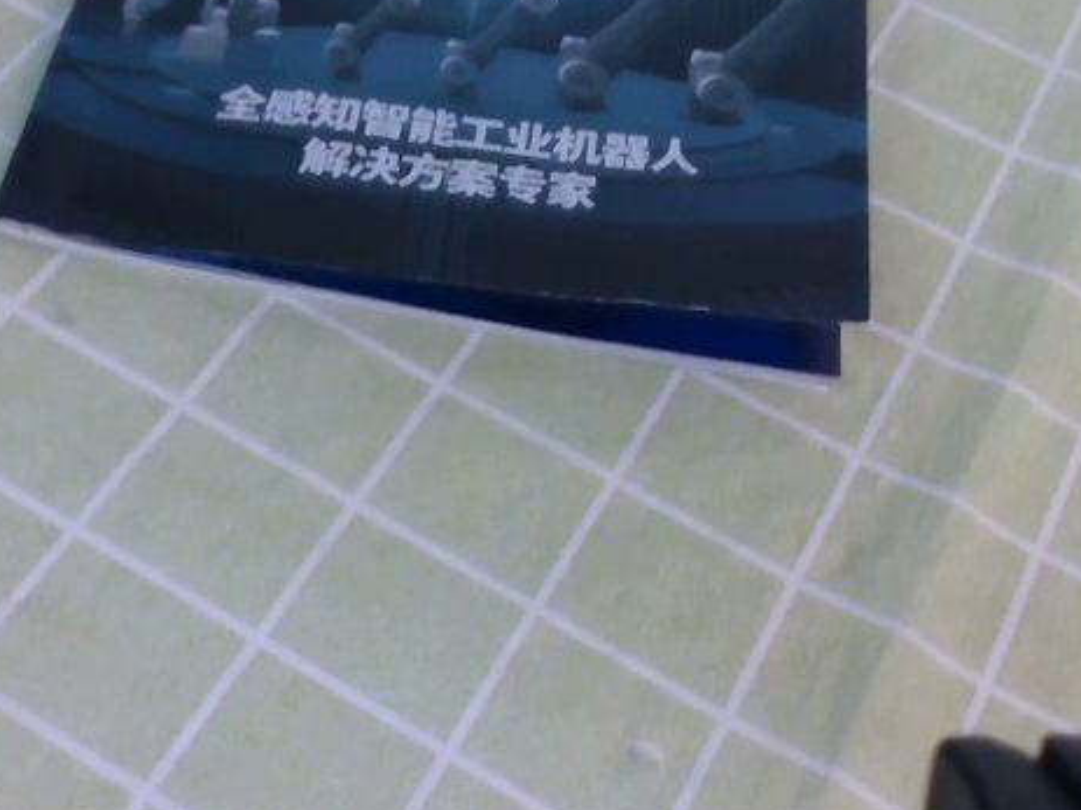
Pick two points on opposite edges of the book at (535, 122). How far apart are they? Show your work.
True size: about 21.5 cm
Edges: (26, 122), (865, 122)
Size in the image = 865 - 26 = 839 px
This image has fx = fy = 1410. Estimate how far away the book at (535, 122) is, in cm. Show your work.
Distance from the camera = focal length * true size / size in the image = 1410 * 21.5 / 839 = 36.1 cm
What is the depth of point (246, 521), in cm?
31.7
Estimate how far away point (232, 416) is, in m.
0.329
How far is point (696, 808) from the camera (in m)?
0.299
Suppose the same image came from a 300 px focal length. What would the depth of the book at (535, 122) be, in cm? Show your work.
Distance from the camera = focal length * true size / size in the image = 300 * 21.5 / 839 = 7.7 cm
